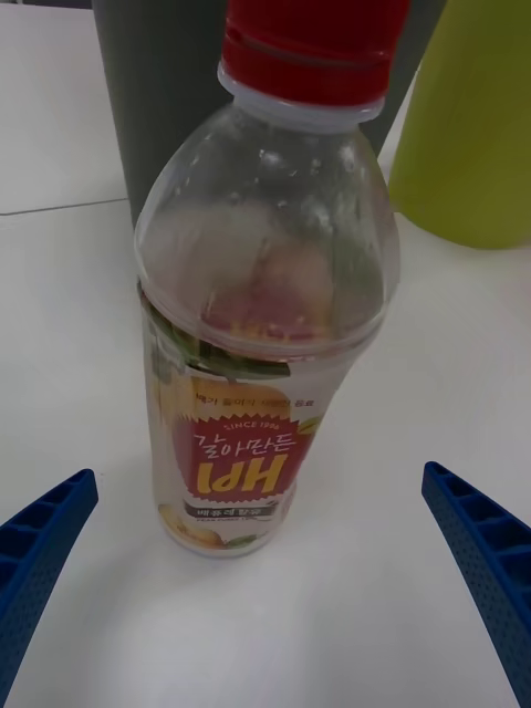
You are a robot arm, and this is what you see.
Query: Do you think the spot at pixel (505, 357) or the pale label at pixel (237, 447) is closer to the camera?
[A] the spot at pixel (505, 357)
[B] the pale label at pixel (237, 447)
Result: B
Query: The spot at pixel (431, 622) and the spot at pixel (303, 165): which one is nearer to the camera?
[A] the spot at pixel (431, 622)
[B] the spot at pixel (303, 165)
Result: B
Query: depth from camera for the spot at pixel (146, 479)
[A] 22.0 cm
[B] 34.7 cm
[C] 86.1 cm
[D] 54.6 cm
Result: A
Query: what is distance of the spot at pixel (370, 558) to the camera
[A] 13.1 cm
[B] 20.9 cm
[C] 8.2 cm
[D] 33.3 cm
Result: B
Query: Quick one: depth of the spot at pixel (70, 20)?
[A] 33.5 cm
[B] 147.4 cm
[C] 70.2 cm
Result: C
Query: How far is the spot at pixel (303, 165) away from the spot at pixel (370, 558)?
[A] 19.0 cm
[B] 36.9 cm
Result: A
